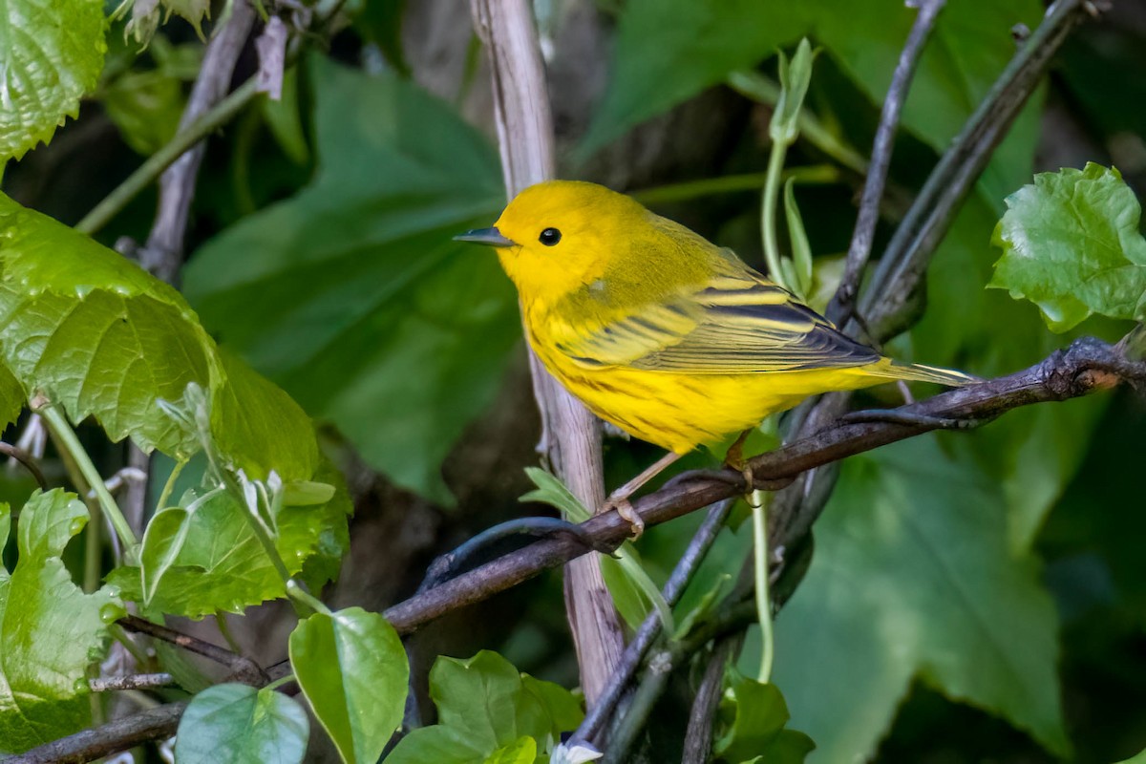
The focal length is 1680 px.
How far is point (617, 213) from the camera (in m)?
0.414
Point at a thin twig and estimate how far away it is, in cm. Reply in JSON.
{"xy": [653, 626], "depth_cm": 30.8}
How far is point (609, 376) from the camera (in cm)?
37.2
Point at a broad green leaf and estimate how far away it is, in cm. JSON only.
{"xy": [373, 279], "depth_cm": 44.2}
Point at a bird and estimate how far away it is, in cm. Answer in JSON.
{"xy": [666, 322], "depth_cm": 38.6}
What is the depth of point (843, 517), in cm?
43.3
